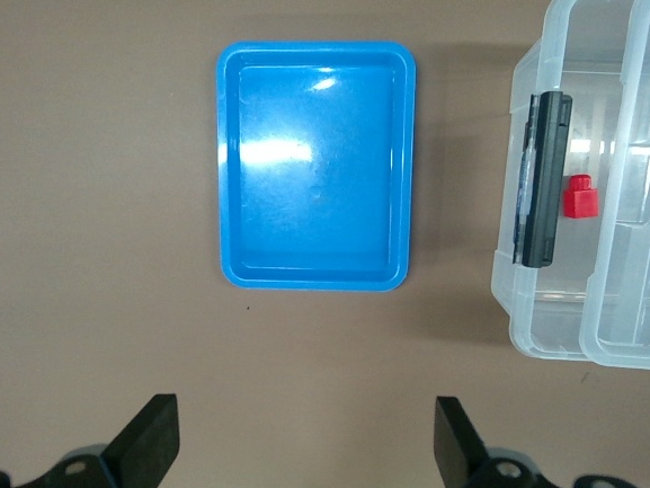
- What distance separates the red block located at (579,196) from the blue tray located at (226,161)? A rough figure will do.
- approx. 474mm
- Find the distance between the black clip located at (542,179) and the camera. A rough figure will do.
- approx. 443mm
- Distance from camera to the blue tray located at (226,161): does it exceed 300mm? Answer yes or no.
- yes
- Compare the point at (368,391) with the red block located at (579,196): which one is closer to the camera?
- the red block located at (579,196)
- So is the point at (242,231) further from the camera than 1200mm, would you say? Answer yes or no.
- no
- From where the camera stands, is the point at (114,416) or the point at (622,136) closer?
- the point at (622,136)
